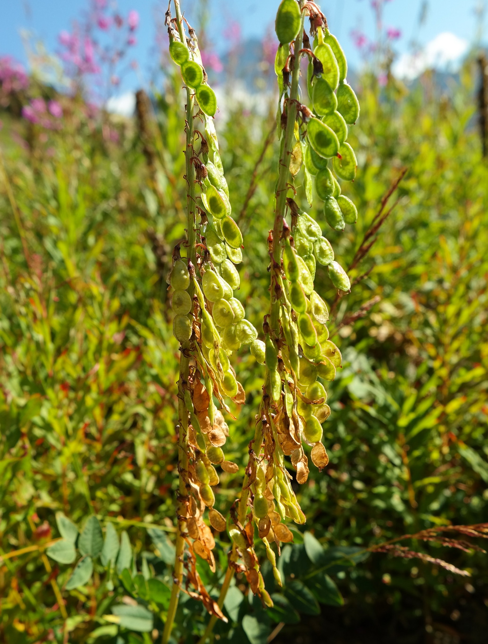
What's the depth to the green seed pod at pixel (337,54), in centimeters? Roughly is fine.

Roughly 16cm.

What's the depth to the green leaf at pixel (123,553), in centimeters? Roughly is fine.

Roughly 25cm.

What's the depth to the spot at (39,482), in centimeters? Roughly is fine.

Roughly 32cm.

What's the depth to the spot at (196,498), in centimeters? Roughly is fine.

Roughly 19cm.

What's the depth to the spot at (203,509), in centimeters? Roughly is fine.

Roughly 20cm.

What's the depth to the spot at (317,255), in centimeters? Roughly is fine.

Roughly 17cm.

